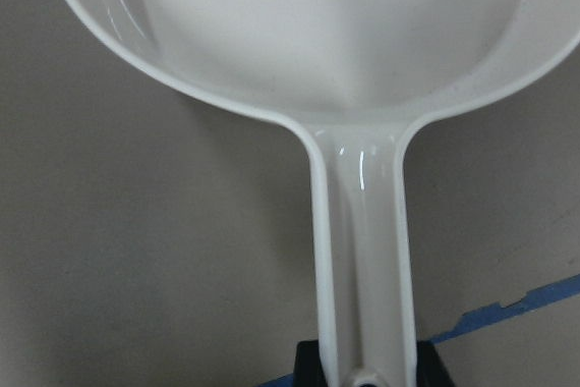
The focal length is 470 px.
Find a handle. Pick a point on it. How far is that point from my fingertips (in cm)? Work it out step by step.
Where the fingertips would meet: pixel (364, 372), depth: about 16.0 cm
Handle: pixel (367, 334), depth: about 14.4 cm
Ahead = object depth - fingertip depth = 14.4 - 16.0 = -1.6 cm
Right of the fingertips: about 0.0 cm
Down from the fingertips: about -1.7 cm
Distance = sqrt(ahead^2 + right^2 + down^2) = sqrt((-1.6)^2 + 0.0^2 + (-1.7)^2) = 2.3 cm
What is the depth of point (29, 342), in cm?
21.6
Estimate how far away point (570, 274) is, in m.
0.253
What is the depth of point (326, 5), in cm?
22.4
